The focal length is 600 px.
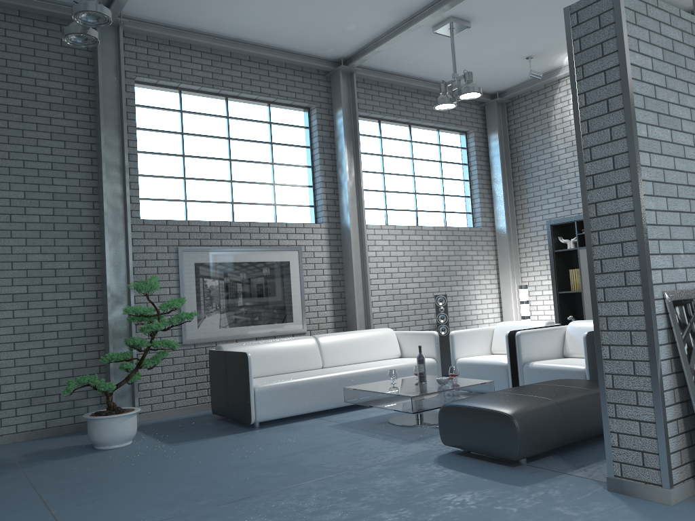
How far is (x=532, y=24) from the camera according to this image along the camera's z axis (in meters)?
6.77

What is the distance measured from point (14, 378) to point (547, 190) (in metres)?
6.96

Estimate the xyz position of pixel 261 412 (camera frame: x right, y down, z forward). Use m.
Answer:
(-0.73, 1.29, 5.13)

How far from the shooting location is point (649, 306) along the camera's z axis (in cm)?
283

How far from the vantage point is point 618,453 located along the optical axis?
2.97m

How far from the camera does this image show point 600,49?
302 cm

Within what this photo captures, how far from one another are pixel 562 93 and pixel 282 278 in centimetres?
474

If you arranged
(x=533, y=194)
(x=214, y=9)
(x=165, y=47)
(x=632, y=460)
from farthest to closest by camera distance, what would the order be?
(x=533, y=194)
(x=165, y=47)
(x=214, y=9)
(x=632, y=460)

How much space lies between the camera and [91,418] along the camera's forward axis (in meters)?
4.69

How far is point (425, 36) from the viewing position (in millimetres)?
6903

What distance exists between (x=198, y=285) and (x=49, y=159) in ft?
6.13

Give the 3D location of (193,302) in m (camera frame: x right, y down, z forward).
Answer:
(-1.61, 0.44, 6.30)

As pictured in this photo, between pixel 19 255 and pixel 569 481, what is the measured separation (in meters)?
4.86

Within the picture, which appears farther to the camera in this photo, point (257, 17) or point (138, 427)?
point (257, 17)

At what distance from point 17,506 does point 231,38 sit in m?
5.01

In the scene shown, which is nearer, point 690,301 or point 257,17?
point 690,301

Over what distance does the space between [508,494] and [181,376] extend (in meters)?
4.00

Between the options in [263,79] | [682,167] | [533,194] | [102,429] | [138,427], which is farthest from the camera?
[533,194]

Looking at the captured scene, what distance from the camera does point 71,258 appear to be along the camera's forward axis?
568 cm

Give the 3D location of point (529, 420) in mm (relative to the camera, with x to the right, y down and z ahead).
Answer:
(1060, 934, 3503)

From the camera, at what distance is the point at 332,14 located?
6221mm

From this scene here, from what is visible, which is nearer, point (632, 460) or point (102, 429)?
point (632, 460)

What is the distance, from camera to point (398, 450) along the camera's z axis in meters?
4.09
